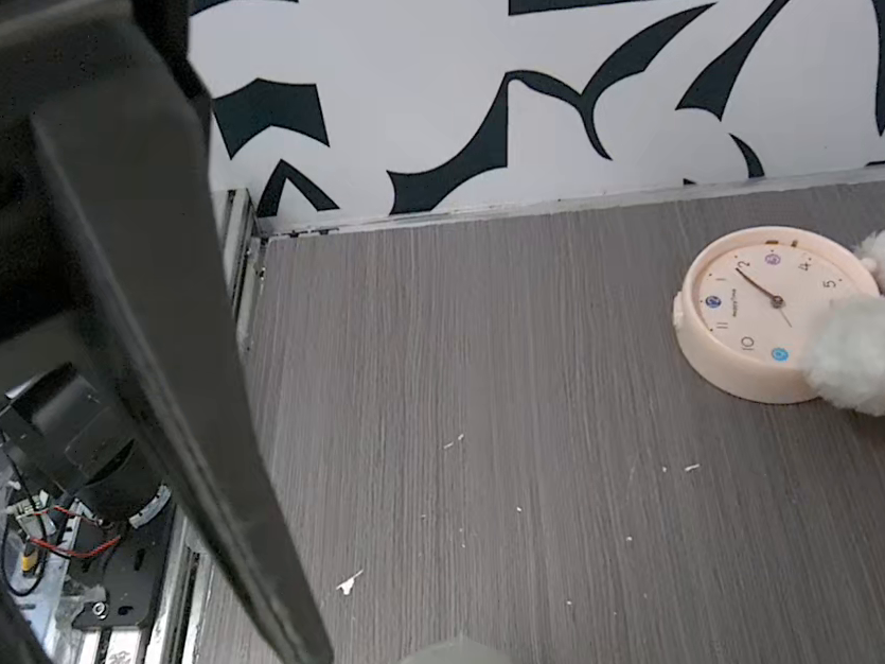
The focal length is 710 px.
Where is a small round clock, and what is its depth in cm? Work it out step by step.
Pixel: (770, 276)
Opposite edges: (718, 386), (812, 234)
Size in pixels = √((812 - 718)² + (386 - 234)²) = 179 px
Real size ≈ 13.1 cm
Depth = focal length × real size / size in pixels = 710 × 13.1 / 179 = 52.0 cm
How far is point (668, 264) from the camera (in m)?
0.570
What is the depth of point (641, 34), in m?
0.572
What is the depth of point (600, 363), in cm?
53.5
